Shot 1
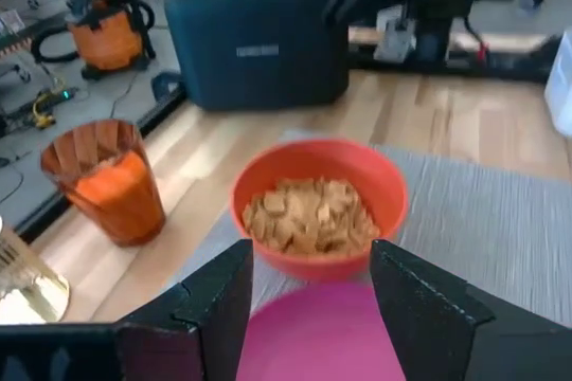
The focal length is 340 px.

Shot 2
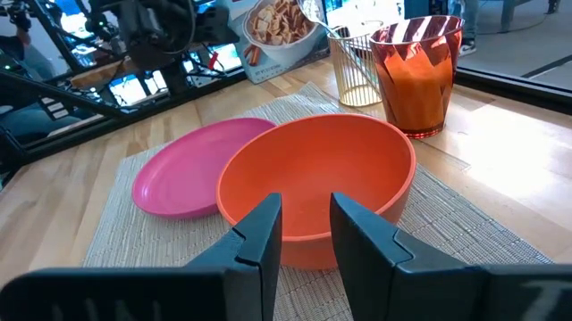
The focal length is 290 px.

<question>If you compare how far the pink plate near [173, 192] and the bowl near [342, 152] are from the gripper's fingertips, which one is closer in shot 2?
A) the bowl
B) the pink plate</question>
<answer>A)</answer>
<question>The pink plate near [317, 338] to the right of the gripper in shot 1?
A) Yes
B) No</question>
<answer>A)</answer>
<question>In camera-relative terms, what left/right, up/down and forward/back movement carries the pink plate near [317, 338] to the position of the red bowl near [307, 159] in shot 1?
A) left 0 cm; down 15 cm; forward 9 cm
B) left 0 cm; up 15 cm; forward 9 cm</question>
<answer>B)</answer>
